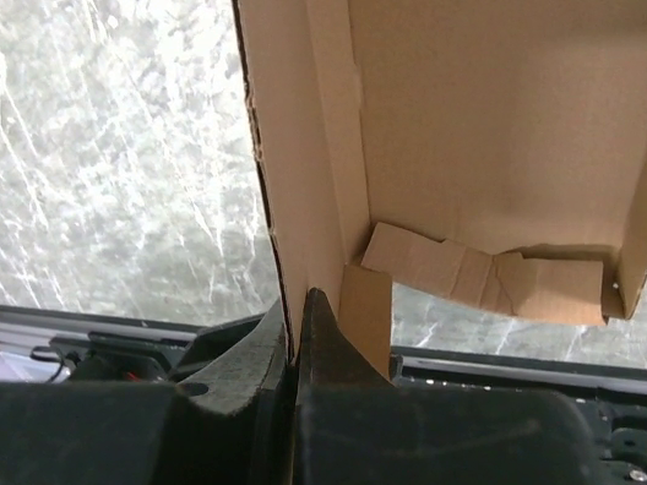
viewer distance to the surface at (411, 336) ... 339 mm.
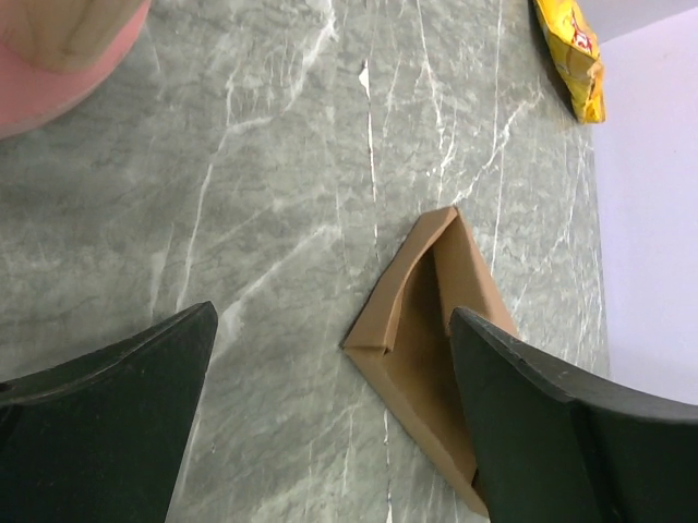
viewer distance to the surface at (556, 277) ... 547 mm.
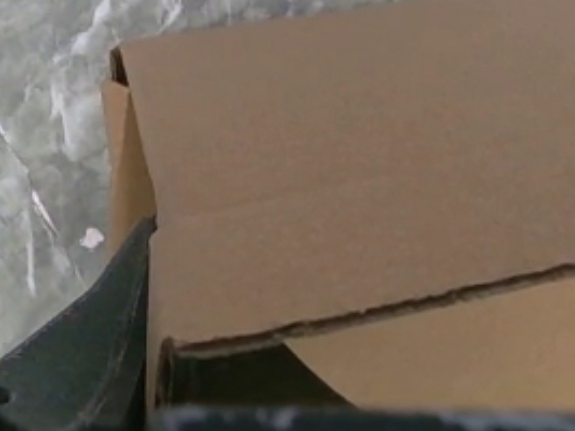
viewer distance to the surface at (67, 339) ... 91 mm.
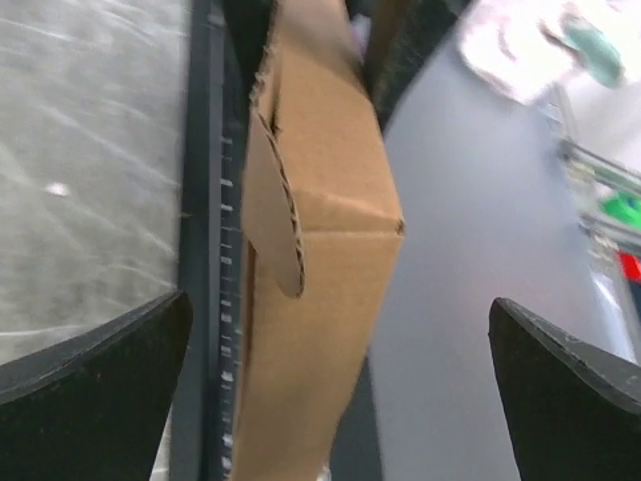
viewer distance to the surface at (440, 288) ... 475 mm.
